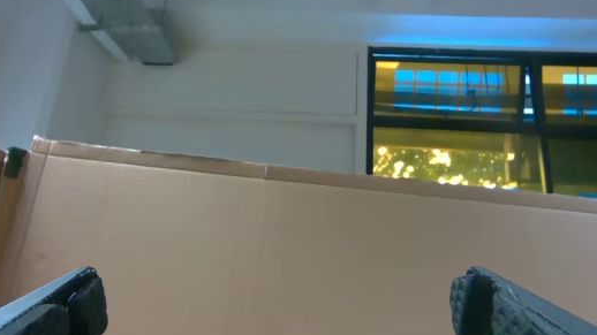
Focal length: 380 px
Operator: Along the viewing direction, how far away is the spot at column 558, row 225?
Robot: 77 centimeters.
Operator: Along the viewing direction, how far away is the spot at column 208, row 328?
Robot: 72 centimeters.
Operator: Along the viewing direction, how far away is the spot at column 318, row 304?
Robot: 74 centimeters.
Operator: Along the viewing direction, how far away is the spot at column 171, row 97?
Robot: 249 centimeters.
Operator: Along the viewing direction, how far away is the spot at column 4, row 56?
Robot: 214 centimeters.
Operator: Along the viewing direction, how far away is the spot at column 0, row 36?
Robot: 213 centimeters.
Operator: Judging from the image, how far is the spot at column 208, row 328 from the spot at column 523, row 115?
Robot: 235 centimeters.
Operator: How far is it from the spot at column 558, row 225 over to the spot at column 318, row 304?
Robot: 51 centimeters.
